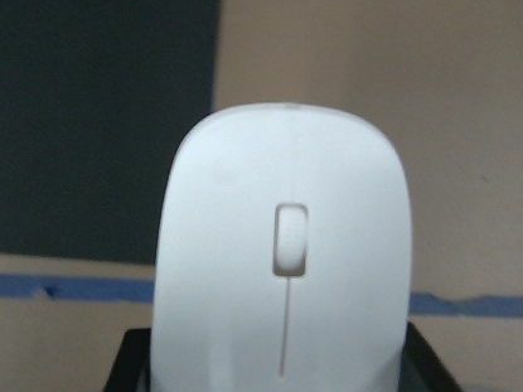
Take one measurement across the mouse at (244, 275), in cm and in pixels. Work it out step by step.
True size ~ 5.7 cm
Edge pixels: (156, 268), (409, 288)
Apparent size = sqrt((409 - 156)**2 + (288 - 268)**2) = 254 px
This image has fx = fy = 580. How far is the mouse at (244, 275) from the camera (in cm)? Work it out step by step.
Distance = focal length * true size / apparent size = 580 * 5.7 / 254 = 13.0 cm
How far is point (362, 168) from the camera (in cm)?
13.1
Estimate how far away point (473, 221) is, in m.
0.247
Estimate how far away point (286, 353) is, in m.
0.132
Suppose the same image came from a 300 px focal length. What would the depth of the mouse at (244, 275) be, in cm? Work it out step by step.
Distance = focal length * true size / apparent size = 300 * 5.7 / 254 = 6.7 cm
